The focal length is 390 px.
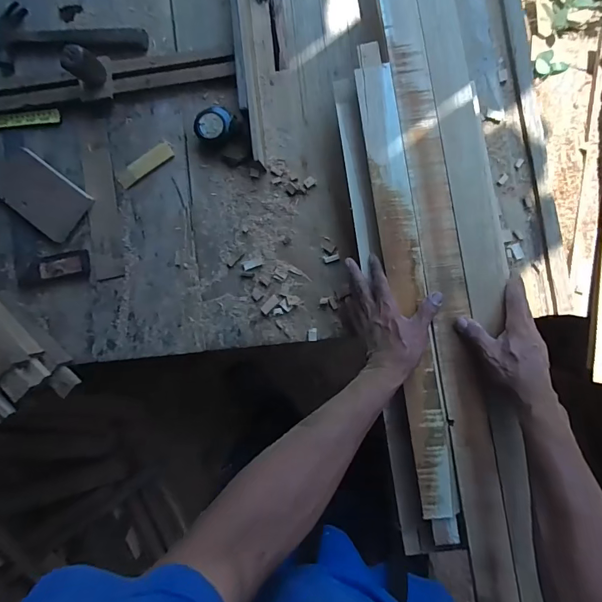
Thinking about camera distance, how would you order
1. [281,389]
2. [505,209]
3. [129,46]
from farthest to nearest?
1. [281,389]
2. [129,46]
3. [505,209]

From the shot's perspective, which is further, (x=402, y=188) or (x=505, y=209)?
(x=505, y=209)

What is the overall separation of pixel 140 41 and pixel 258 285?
479mm

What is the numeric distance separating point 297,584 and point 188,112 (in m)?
0.671

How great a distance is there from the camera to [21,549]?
60.63 inches

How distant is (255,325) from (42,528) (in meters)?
1.378

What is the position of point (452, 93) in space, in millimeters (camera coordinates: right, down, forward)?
(211, -288, 491)

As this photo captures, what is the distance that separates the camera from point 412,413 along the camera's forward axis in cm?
53.7

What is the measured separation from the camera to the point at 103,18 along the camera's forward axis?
26.47 inches

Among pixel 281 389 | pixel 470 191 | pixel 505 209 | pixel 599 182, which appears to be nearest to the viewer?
pixel 470 191

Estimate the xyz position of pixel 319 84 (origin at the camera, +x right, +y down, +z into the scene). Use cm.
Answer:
(3.2, -37.1, 62.1)

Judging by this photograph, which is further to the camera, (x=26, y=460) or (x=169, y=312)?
(x=26, y=460)

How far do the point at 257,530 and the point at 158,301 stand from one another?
0.428 m

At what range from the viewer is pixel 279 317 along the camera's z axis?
0.648 m

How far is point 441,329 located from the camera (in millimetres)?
521

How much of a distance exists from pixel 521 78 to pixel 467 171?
255 mm

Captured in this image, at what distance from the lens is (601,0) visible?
850 millimetres

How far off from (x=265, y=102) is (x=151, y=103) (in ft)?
0.662

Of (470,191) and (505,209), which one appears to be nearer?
(470,191)

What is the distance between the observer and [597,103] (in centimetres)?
77.4

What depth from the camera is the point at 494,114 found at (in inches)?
22.79

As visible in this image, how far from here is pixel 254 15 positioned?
2.075 ft

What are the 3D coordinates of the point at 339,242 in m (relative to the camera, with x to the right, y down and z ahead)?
(0.064, -0.099, 0.627)
